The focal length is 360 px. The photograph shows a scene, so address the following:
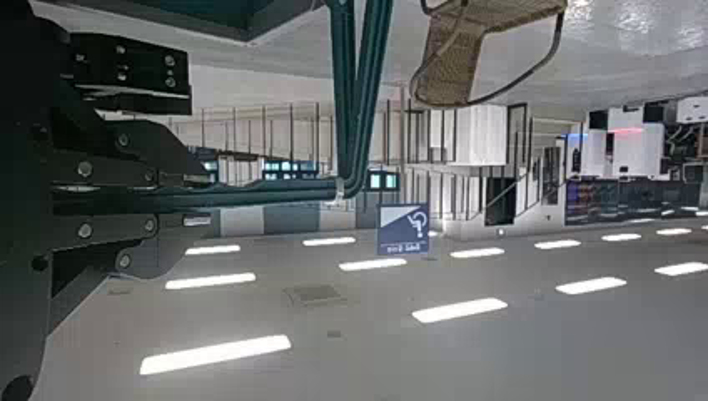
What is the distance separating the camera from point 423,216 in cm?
404.4

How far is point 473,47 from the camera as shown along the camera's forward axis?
1684 millimetres

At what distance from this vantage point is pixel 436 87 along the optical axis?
5.440 feet

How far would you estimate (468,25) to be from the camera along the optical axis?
63.61 inches

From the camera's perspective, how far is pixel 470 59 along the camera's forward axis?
169.0cm
